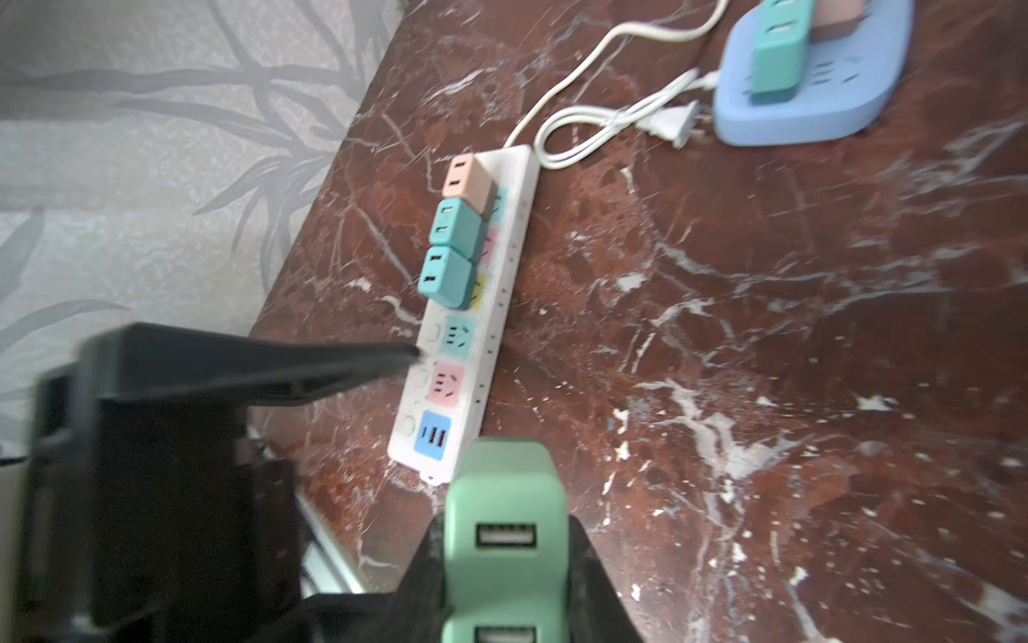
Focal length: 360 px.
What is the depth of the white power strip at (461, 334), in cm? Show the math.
Real size ≈ 30.3 cm
Endpoints: (423, 479), (512, 147)
Apparent size = √((512 − 423)² + (479 − 147)²) = 344 px
Distance from the camera = focal length × real size / apparent size = 360 × 30.3 / 344 = 31.7 cm
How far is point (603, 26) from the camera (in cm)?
38.5
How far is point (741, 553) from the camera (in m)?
0.217
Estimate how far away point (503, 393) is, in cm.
33.0
